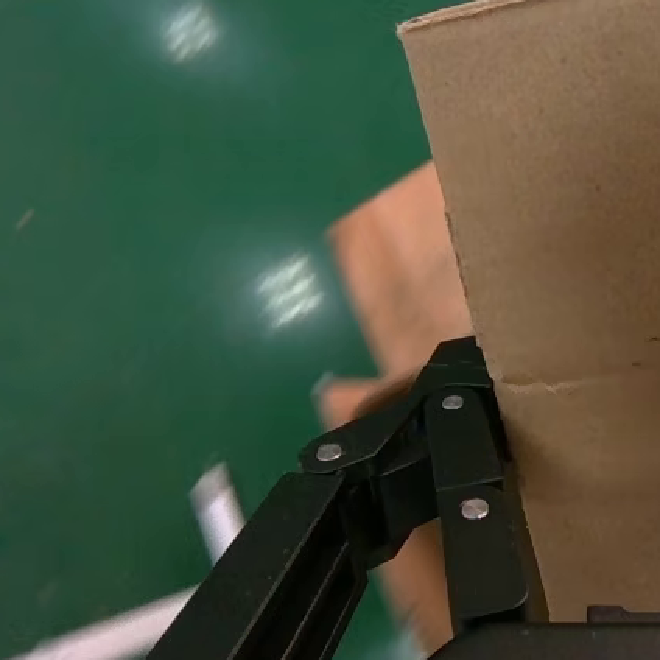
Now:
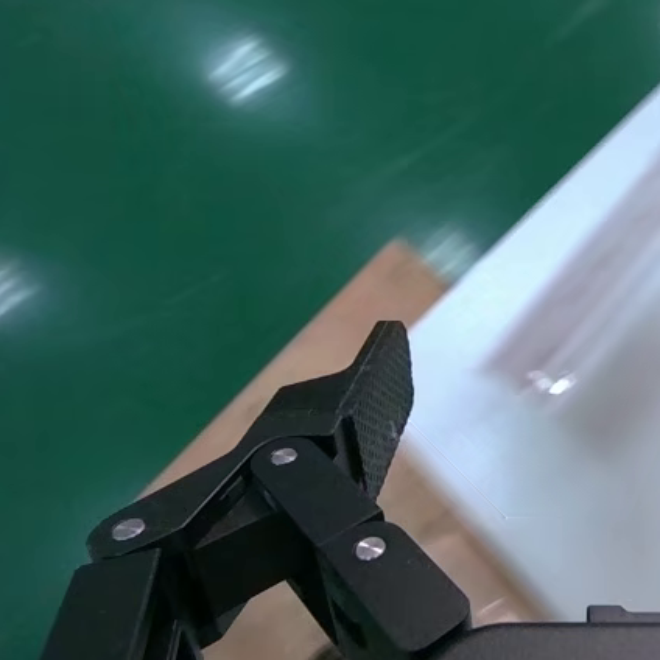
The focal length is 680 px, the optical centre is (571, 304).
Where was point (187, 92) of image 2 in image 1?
out of view
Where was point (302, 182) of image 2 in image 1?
out of view
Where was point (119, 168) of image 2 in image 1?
out of view
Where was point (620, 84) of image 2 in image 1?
out of view
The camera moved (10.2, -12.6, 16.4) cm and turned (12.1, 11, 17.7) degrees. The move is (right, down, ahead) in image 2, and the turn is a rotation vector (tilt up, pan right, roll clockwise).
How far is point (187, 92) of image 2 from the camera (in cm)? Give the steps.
Same point in image 1: out of view, so can't triangulate
Depth by eye ≈ 42.0 cm
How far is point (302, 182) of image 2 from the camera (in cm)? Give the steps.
Same point in image 1: out of view, so can't triangulate
Depth by eye ≈ 40.5 cm
